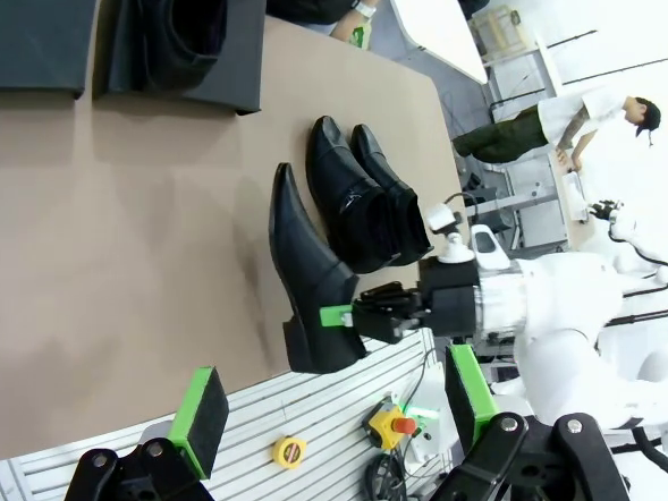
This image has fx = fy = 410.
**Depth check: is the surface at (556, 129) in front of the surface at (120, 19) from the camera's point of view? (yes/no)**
no

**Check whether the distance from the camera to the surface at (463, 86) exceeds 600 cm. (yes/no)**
no

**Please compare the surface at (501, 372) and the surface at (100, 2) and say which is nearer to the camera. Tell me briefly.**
The surface at (100, 2) is the nearer one.

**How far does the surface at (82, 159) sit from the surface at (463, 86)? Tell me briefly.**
Roughly 398.2 cm.

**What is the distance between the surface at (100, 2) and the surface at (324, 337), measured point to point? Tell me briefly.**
I get 54.0 cm.

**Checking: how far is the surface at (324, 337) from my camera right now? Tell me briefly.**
Looks like 48.9 cm.

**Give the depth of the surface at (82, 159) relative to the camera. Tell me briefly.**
Close to 40.6 cm.

